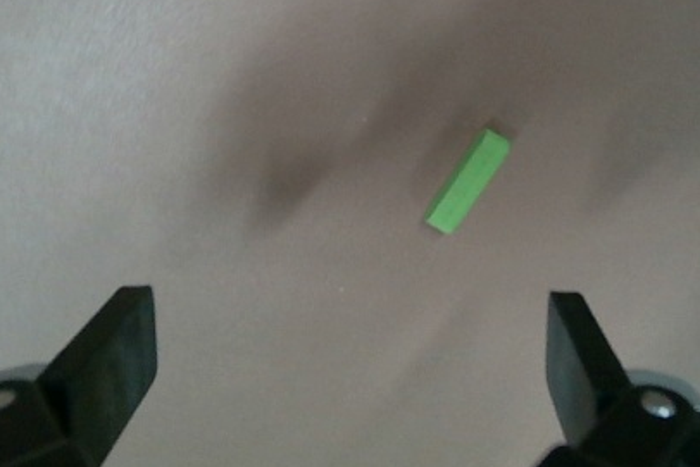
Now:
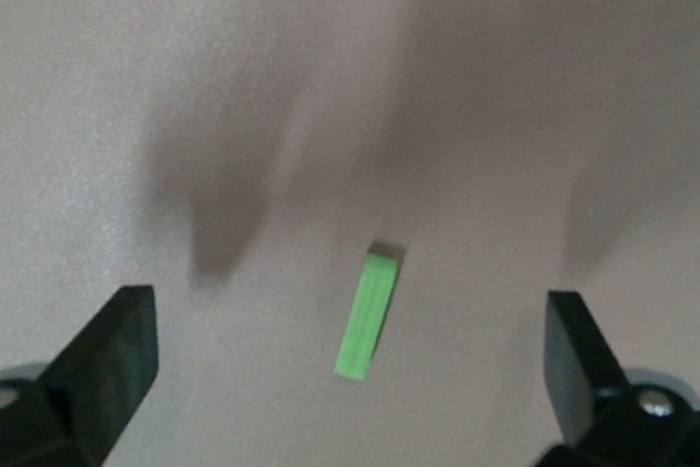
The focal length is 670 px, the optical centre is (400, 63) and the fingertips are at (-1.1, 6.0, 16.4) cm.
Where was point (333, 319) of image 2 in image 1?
[437, 176]
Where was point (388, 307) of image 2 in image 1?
[494, 175]
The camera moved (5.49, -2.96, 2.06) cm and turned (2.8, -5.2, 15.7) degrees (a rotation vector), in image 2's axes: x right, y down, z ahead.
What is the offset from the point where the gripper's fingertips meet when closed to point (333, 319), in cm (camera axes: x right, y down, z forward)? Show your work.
Same point in image 1: (437, 176)
Lens distortion: small
Without the rotation = (437, 176) rotated by (-2.8, 5.2, -15.7) degrees = (533, 188)
Shift in x = 533 - 333 = 200 px
Pixels from centre = 533 - 400 = 133 px
Depth = (focal length × move right - pixels from centre × move ahead) / shift = (670 × 5.49 - 133 × 2.06) / 200 = (3678.3 - 273.98) / 200 = 3404.32 / 200 = 17.0 cm
Right of the camera = (x - centre x) × depth / focal length = (333 - 400) × 17.0 / 670 = -1.7 cm
Down from the camera = (y - centre y) × depth / focal length = (319 - 63) × 17.0 / 670 = 6.5 cm
Offset = (right, down, depth) - fingertips = (-1.7, 6.5, 17.0) - (-1.1, 6.0, 16.4) = (-0.6, 0.5, 0.6) cm
Would the fingertips close on that exact spot? maybe
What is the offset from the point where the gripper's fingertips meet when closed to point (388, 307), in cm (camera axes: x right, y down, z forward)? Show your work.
Same point in image 1: (494, 175)
Lens distortion: small
Without the rotation = (494, 175) rotated by (-2.8, 5.2, -15.7) degrees = (590, 172)
Shift in x = 590 - 388 = 202 px
Pixels from centre = 590 - 400 = 190 px
Depth = (focal length × move right - pixels from centre × move ahead) / shift = (670 × 5.49 - 190 × 2.06) / 202 = (3678.3 - 391.4) / 202 = 3286.9 / 202 = 16.3 cm
Right of the camera = (x - centre x) × depth / focal length = (388 - 400) × 16.3 / 670 = -0.3 cm
Down from the camera = (y - centre y) × depth / focal length = (307 - 63) × 16.3 / 670 = 5.9 cm
Offset = (right, down, depth) - fingertips = (-0.3, 5.9, 16.3) - (-1.1, 6.0, 16.4) = (0.8, -0.1, -0.1) cm
Would the fingertips close on that exact spot? yes
